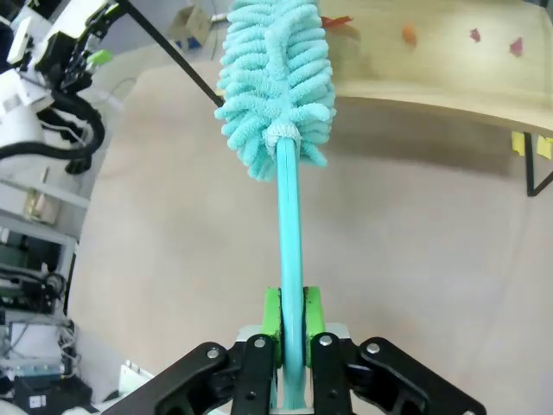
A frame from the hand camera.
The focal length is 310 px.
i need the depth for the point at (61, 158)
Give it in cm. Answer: 44.3
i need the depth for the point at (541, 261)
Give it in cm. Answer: 29.8
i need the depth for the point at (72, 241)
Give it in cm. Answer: 176.2
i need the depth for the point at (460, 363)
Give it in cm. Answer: 31.0
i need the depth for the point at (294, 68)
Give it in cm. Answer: 15.0
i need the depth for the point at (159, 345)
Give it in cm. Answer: 46.1
